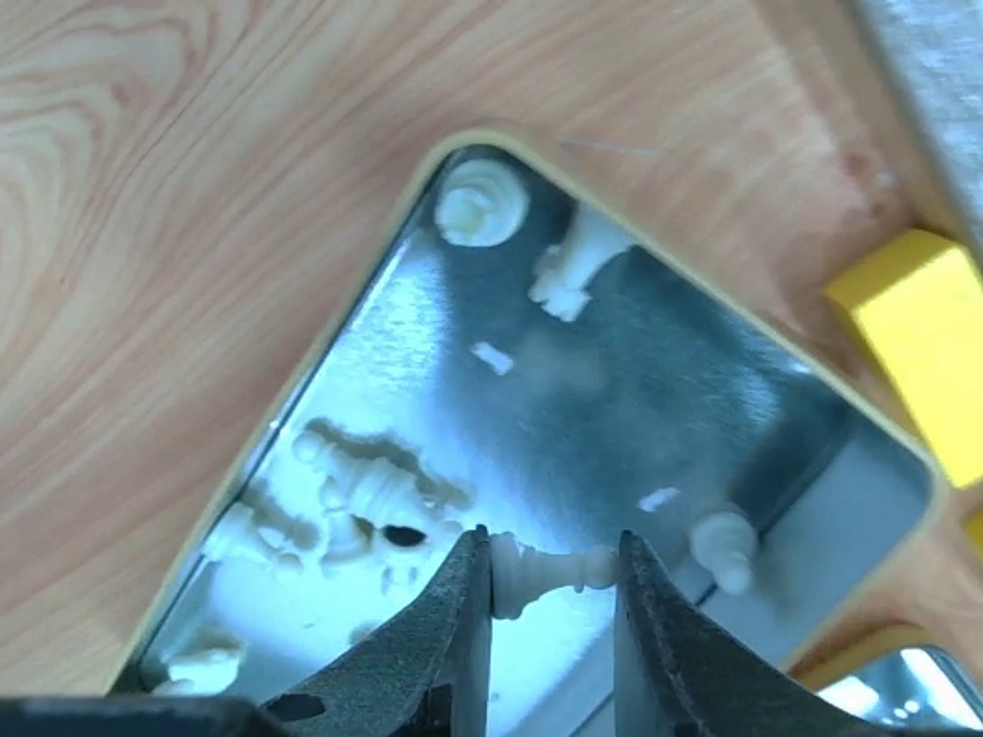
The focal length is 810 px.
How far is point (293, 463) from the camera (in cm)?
20.5
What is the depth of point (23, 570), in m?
0.219
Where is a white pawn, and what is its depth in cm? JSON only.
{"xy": [597, 241], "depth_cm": 16.8}
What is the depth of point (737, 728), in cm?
6.7
